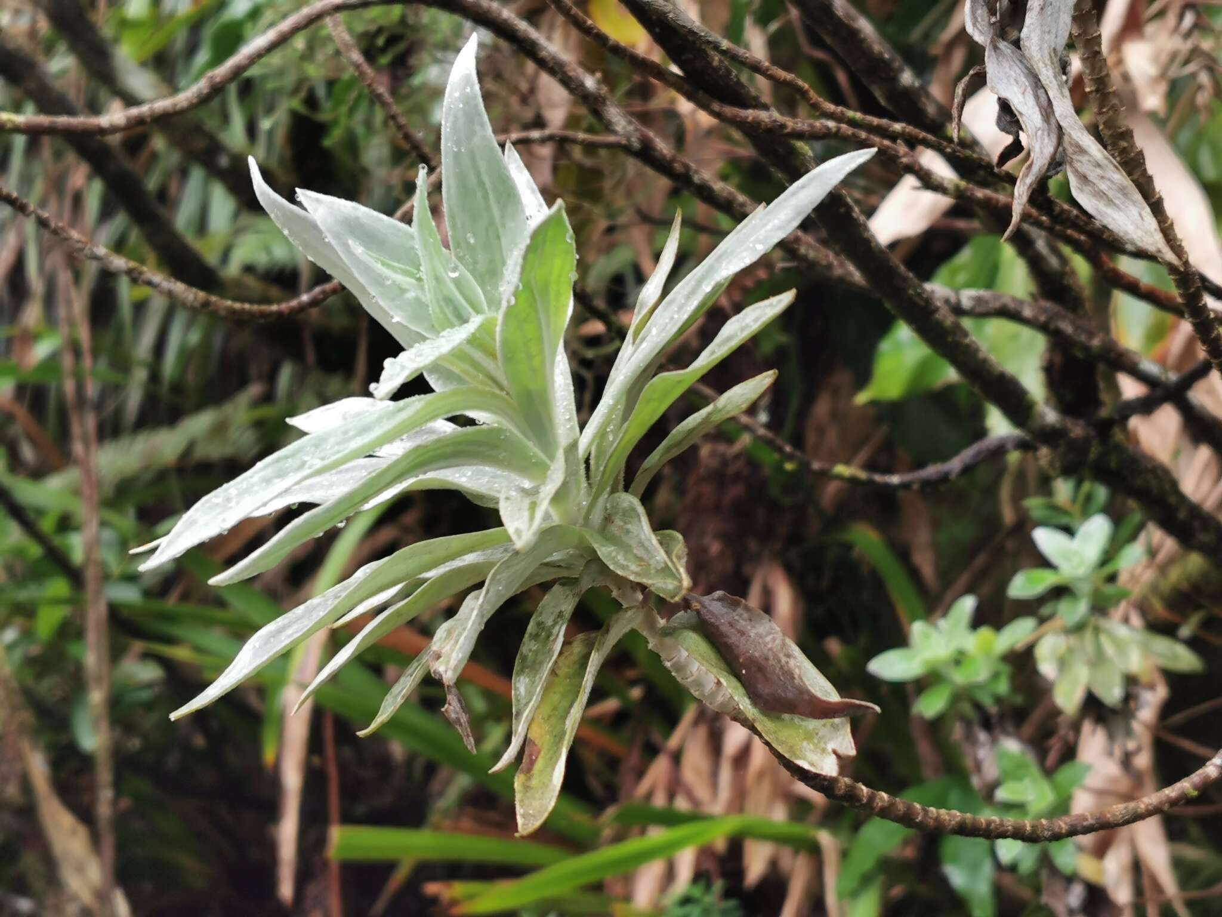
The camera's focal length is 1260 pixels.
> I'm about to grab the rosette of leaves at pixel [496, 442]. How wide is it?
10.6 inches
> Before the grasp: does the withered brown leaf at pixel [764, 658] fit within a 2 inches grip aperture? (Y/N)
Y
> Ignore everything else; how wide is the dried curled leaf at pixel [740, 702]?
1.1 inches
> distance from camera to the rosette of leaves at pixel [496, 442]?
17.3 inches
